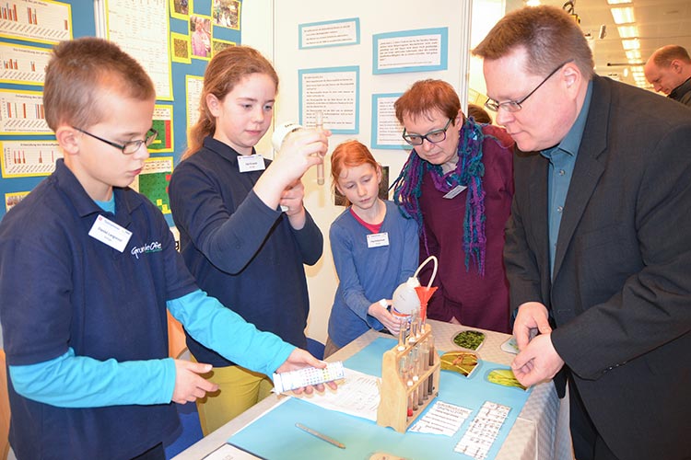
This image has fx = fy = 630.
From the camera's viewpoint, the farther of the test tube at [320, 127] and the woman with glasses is the woman with glasses.
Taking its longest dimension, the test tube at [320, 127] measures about 0.16 m.
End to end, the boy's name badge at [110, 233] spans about 0.06 m.
